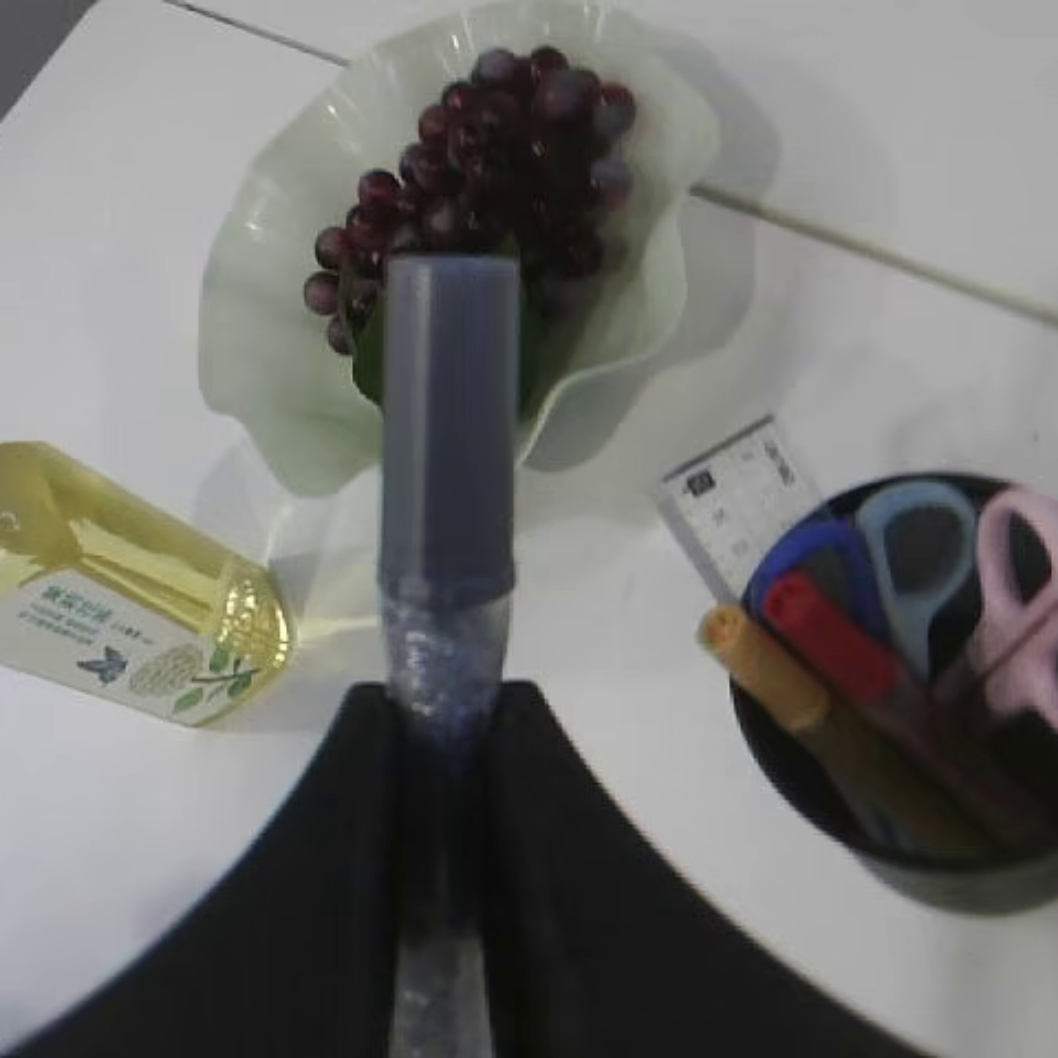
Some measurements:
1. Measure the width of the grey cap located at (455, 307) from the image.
Approximately 0.5 inches.
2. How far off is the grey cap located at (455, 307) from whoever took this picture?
Approximately 3.9 inches.
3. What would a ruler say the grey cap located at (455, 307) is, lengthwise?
Approximately 1.3 inches.
